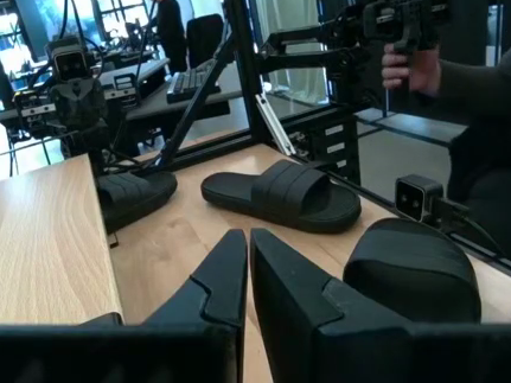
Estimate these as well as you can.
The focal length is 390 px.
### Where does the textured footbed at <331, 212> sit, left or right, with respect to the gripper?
Right

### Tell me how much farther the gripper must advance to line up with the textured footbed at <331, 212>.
34.5 centimetres

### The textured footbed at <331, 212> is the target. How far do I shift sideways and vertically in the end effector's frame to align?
Right 14.6 centimetres, down 15.7 centimetres

